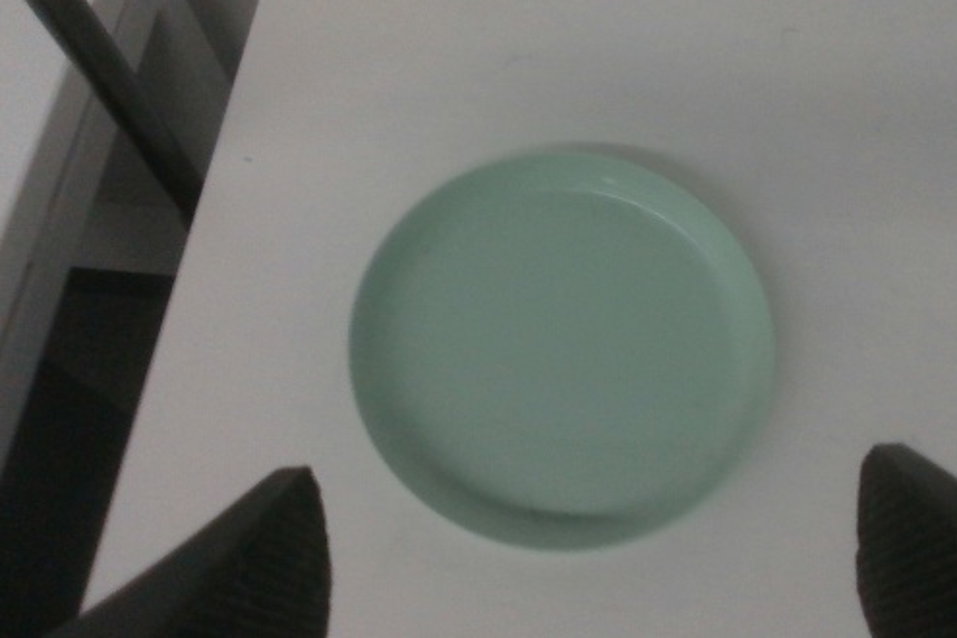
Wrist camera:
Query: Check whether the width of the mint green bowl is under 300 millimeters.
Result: Yes
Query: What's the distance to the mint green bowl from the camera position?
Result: 388 millimeters
